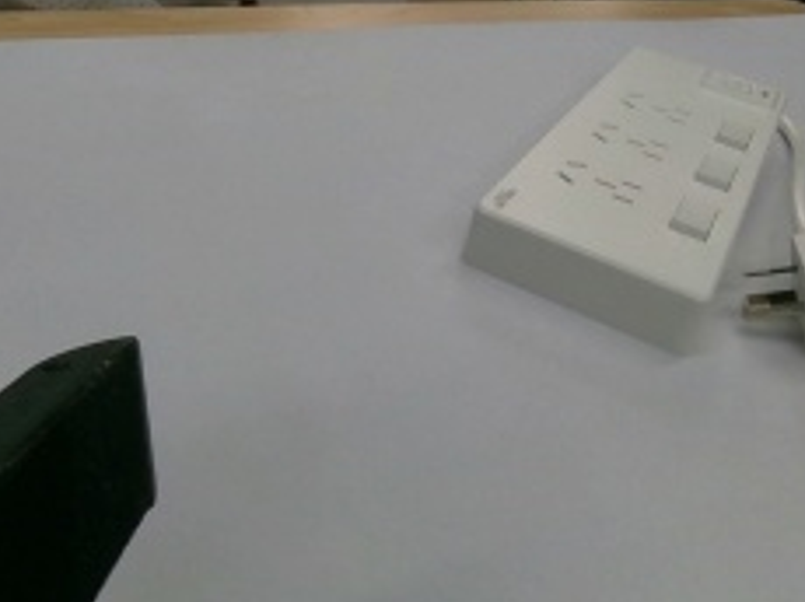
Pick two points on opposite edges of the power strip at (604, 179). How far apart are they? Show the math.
True size ≈ 8.5 cm
Opposite edges: (527, 154), (740, 225)
Size in the image = sqrt((740 - 527)^2 + (225 - 154)^2) = 225 px
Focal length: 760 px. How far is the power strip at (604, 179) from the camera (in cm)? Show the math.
Distance = focal length * true size / size in the image = 760 * 8.5 / 225 = 28.7 cm
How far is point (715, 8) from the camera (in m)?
0.637
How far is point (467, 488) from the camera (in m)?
0.205
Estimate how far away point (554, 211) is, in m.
0.274
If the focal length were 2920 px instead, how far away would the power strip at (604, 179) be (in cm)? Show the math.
Distance = focal length * true size / size in the image = 2920 * 8.5 / 225 = 110.3 cm
